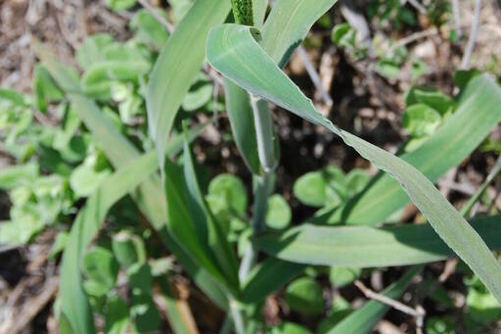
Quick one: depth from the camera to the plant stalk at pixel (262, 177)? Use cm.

74.6 cm

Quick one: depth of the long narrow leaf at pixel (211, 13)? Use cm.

69.2 cm

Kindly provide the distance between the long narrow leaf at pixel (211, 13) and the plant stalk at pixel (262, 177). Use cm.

11.4 cm

